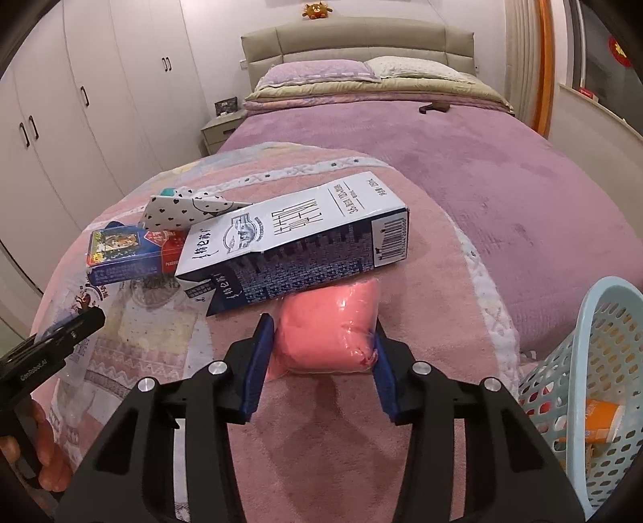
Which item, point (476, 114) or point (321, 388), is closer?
point (321, 388)

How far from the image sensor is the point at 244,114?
125.2 cm

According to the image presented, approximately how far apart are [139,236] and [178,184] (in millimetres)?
186

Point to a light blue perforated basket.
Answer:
[595, 362]

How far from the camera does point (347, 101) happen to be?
1.15 meters

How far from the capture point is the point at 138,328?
0.485 feet

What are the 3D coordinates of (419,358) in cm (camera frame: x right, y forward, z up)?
(5.0, 11.3, -5.0)

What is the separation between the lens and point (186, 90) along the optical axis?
4.640 ft

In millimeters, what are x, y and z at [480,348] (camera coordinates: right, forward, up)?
(87, 109, -47)

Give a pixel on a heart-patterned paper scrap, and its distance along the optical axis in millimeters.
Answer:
[181, 209], 137 millimeters

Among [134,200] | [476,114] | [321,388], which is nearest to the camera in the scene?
[321,388]

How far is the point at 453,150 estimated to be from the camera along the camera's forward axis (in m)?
0.66

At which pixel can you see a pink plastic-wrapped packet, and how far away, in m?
(330, 326), 0.108 m

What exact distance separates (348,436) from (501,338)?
0.328ft

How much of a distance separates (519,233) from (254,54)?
2.02 metres

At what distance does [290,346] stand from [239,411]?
4.8 centimetres

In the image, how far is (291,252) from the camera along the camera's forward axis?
0.405 ft

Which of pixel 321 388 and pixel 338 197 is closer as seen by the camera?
pixel 321 388

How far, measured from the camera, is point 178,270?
11.7 cm

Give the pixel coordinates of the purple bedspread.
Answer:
[442,161]

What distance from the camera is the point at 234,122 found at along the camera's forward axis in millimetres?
1627
